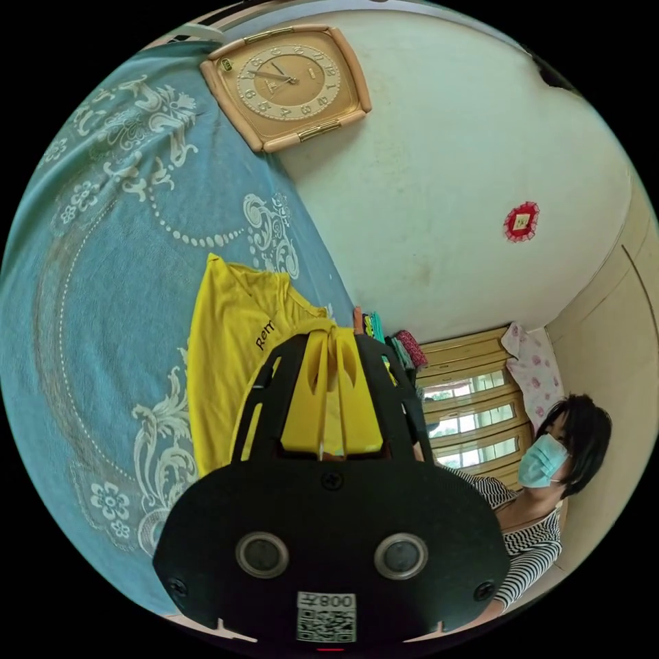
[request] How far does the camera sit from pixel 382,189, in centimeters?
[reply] 76.0 centimeters or so.
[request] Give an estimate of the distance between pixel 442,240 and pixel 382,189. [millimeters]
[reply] About 540 millimeters, straight-line.
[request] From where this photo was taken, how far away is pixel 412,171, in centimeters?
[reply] It's about 66.0 centimeters away.
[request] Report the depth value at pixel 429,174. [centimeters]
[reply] It's 65.8 centimeters away.
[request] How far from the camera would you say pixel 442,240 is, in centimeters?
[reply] That's 102.3 centimeters.
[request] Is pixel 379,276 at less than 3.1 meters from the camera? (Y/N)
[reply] Y
